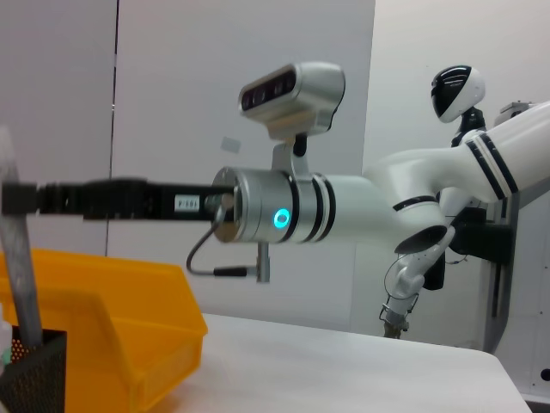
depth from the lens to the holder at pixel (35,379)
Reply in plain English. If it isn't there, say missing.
0.30m or so.
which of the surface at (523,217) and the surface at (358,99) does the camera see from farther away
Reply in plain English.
My answer is the surface at (523,217).
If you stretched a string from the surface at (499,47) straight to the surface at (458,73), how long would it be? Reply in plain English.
Roughly 0.70m.
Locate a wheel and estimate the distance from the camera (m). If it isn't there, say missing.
missing
